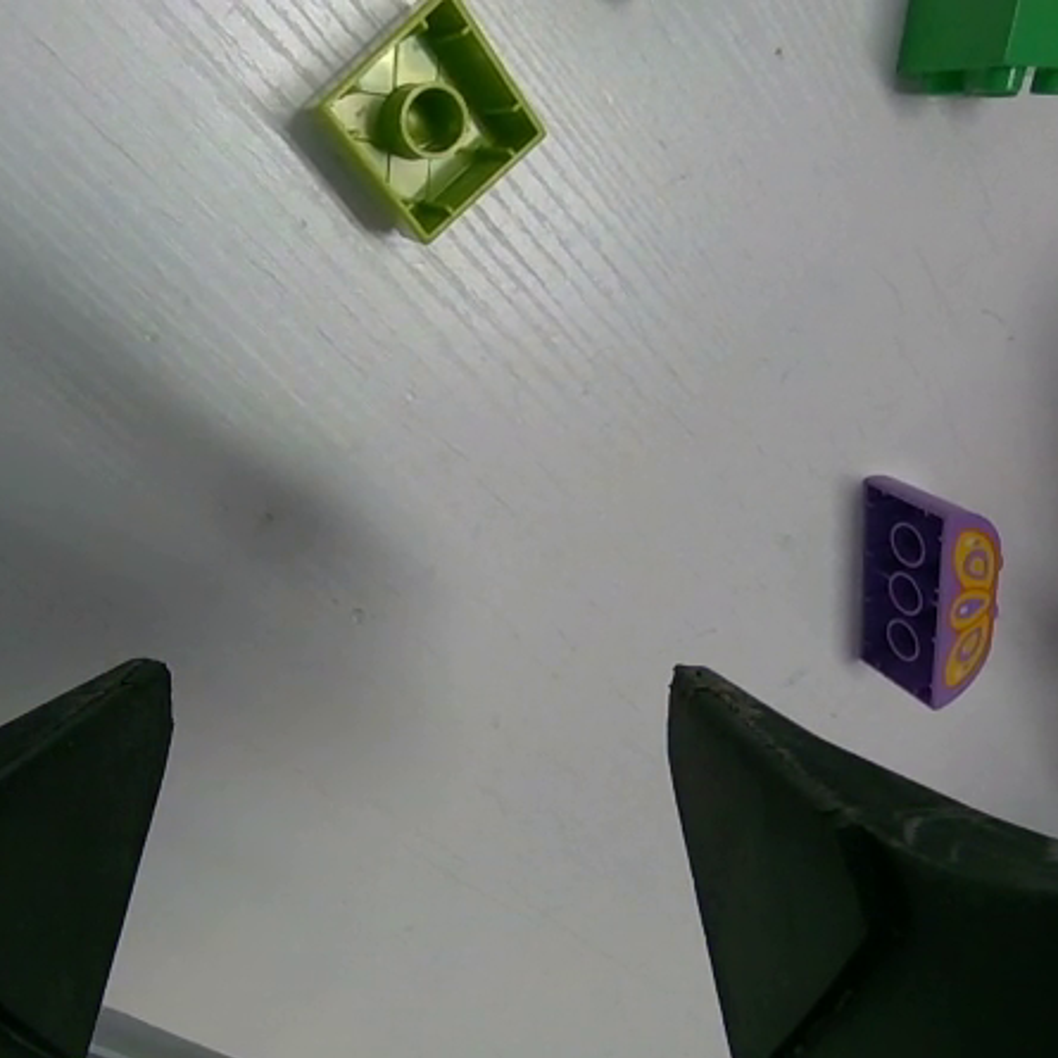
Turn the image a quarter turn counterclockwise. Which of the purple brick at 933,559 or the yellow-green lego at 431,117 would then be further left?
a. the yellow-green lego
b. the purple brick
a
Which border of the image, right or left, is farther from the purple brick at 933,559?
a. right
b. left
b
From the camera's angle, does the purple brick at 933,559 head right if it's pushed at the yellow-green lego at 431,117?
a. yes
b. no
b
